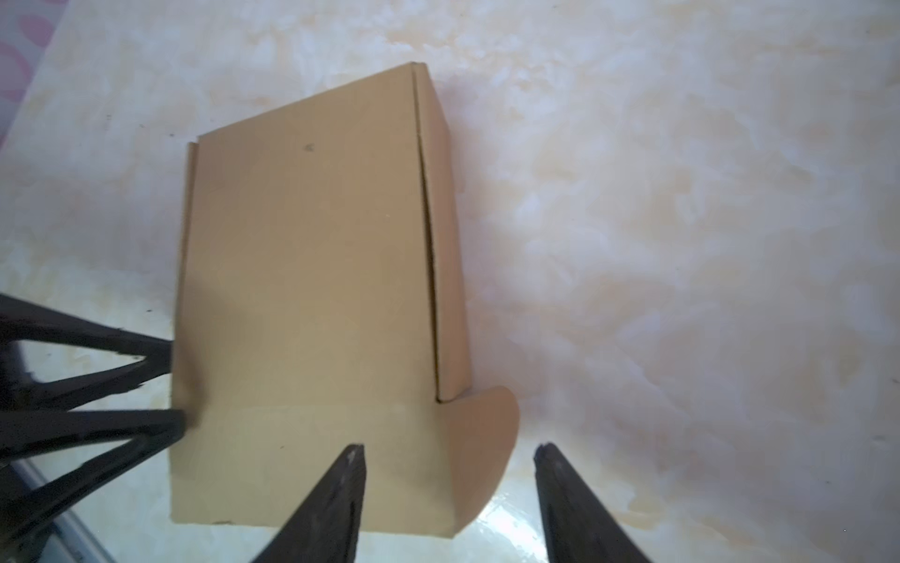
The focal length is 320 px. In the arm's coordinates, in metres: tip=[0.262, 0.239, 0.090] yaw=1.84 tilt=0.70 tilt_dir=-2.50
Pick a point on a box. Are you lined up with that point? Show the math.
Box: at (320, 356)
Where the gripper would land, going straight down: (470, 430)
Error right in the picture ~ -0.068 m
Error up in the picture ~ 0.028 m
Picture right, in the arm's axes = (cos(yaw), sin(yaw)) = (cos(1.84), sin(1.84)) = (-0.266, 0.964)
Picture up, in the arm's axes = (-sin(yaw), cos(yaw)) = (-0.964, -0.266)
Move = error right * picture right + error up * picture up = -0.068 * (-0.266, 0.964) + 0.028 * (-0.964, -0.266) = (-0.009, -0.073) m
Target = tip + move = (0.262, 0.239) + (-0.009, -0.073) = (0.253, 0.166) m
Distance to move = sqrt((-0.009)**2 + (-0.073)**2) = 0.074 m
Lined up (within 0.02 m)? 0.074 >= 0.02, so no
